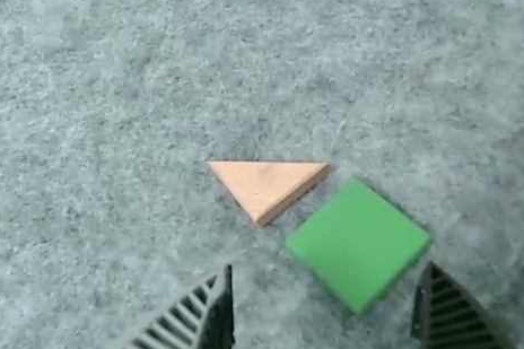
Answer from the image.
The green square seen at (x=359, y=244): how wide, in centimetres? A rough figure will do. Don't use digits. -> three centimetres
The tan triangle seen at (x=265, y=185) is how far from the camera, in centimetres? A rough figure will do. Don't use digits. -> nineteen centimetres
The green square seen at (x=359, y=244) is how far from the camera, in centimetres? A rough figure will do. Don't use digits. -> seventeen centimetres
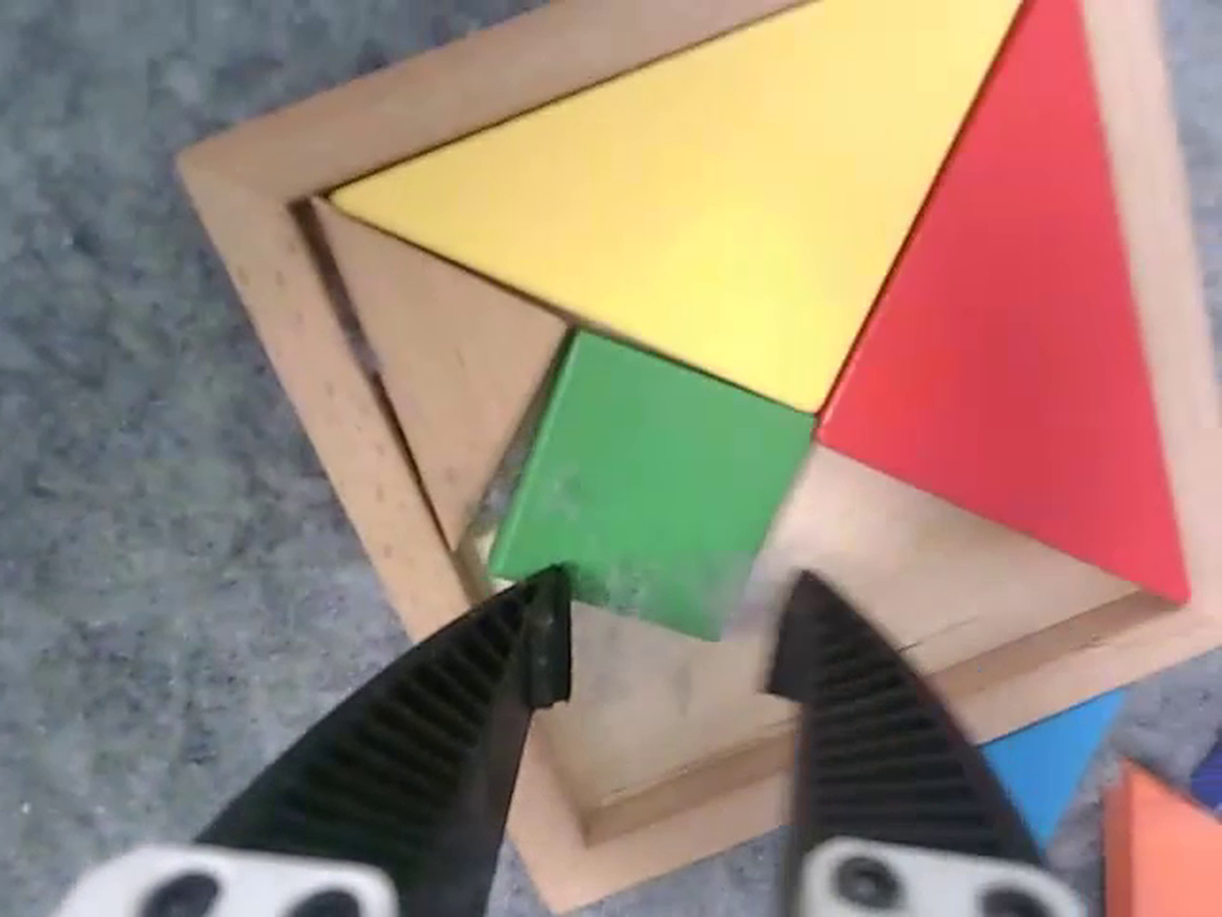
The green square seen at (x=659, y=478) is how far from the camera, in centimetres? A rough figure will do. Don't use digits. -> twelve centimetres
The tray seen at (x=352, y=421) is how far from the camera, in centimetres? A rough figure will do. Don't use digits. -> eleven centimetres
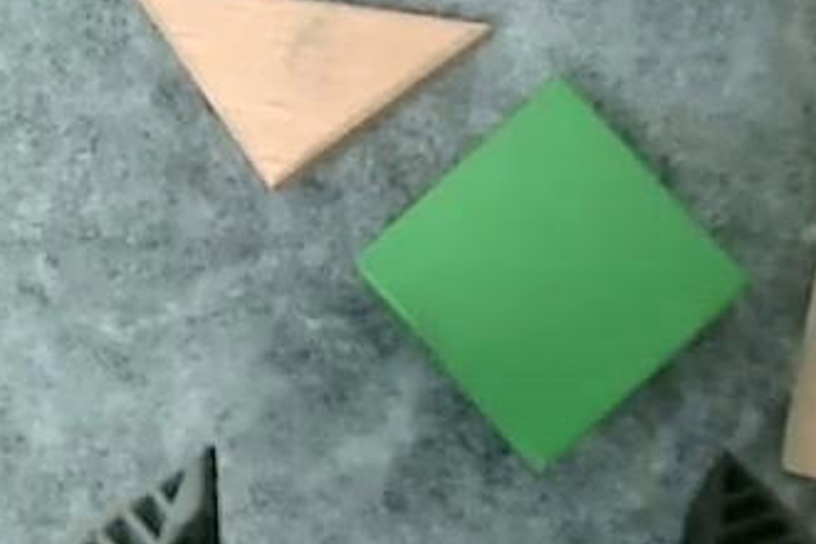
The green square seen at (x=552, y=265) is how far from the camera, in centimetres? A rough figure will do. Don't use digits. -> fourteen centimetres
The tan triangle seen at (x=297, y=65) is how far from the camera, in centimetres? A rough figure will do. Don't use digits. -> fifteen centimetres
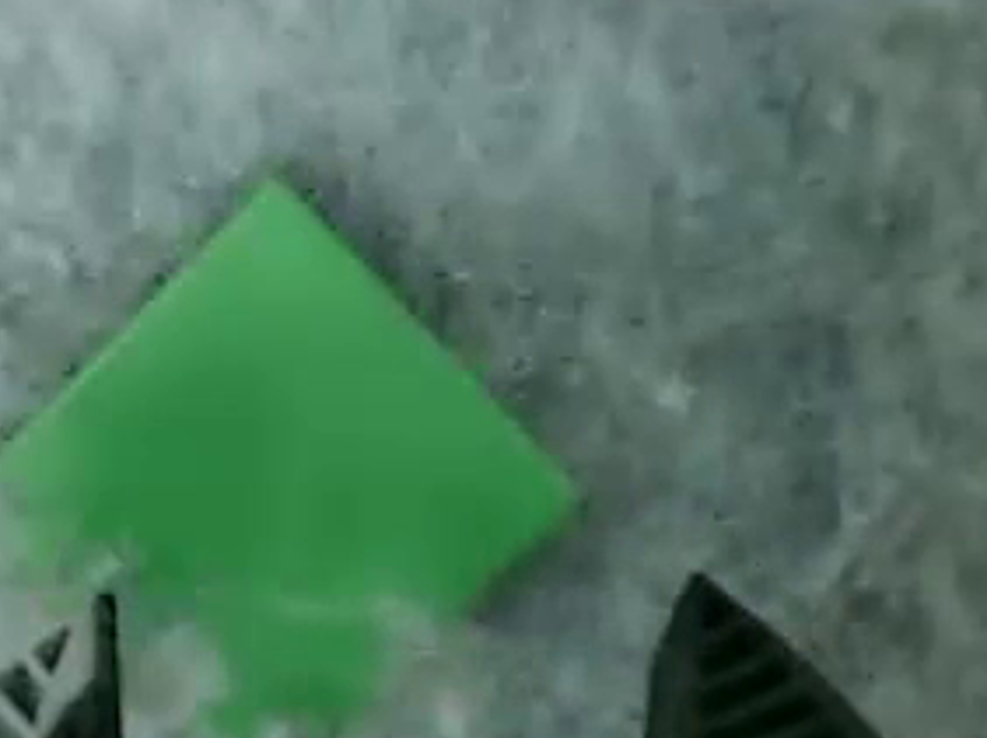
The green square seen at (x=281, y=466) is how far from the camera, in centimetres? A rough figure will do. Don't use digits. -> thirteen centimetres
